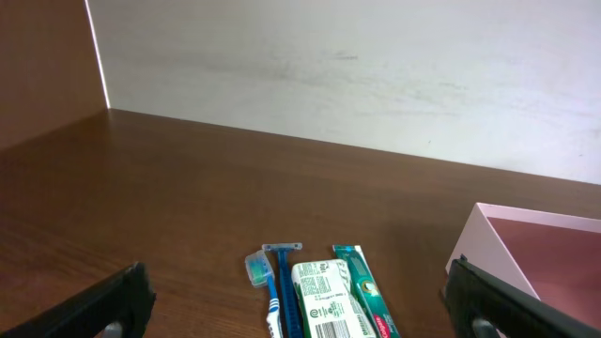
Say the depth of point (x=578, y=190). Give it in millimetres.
Roughly 543 mm.
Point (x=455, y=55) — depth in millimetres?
Roughly 523 mm.
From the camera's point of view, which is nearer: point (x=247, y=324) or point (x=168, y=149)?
Point (x=247, y=324).
